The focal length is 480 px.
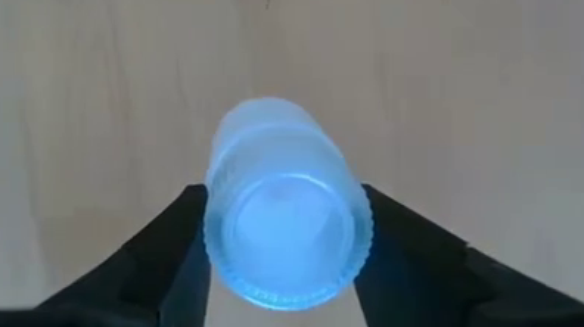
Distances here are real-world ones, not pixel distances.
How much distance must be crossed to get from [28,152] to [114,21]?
0.065 m

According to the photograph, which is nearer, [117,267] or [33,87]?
[117,267]

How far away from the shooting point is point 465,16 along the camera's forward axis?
0.602ft

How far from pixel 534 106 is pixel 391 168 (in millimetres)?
57

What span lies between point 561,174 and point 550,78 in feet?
0.118

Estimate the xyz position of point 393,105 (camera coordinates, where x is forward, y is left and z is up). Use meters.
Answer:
(0.186, -0.038, 0.023)

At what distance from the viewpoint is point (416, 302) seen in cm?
7.8

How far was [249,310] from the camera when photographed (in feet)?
0.636

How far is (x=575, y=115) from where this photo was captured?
0.187m

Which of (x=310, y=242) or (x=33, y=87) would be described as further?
(x=33, y=87)

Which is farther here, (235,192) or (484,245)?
(484,245)

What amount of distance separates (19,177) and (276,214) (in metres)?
0.150

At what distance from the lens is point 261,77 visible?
185mm

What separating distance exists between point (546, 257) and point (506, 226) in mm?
18

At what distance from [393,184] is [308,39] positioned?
0.212ft

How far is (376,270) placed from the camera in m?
0.092

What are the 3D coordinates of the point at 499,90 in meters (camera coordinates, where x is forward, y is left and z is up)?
(0.186, -0.077, 0.028)

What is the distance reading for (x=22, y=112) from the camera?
0.186 metres

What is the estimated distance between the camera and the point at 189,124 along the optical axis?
187mm

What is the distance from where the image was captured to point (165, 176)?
18.9cm

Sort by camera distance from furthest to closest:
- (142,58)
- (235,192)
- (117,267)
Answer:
(142,58)
(235,192)
(117,267)

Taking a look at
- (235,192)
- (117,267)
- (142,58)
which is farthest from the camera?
(142,58)

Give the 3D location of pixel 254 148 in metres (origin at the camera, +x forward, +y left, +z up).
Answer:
(0.096, 0.008, 0.003)
